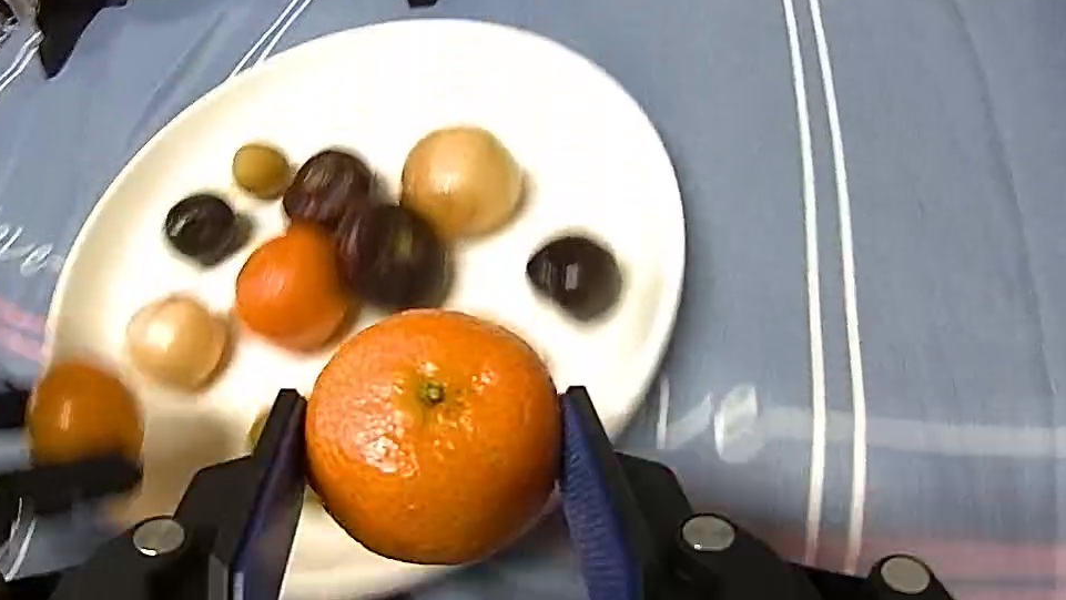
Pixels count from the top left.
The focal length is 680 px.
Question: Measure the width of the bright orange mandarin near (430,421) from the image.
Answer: 4.1 centimetres

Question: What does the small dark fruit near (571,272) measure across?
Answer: 3.0 centimetres

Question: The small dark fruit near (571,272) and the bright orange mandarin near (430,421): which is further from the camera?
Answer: the small dark fruit

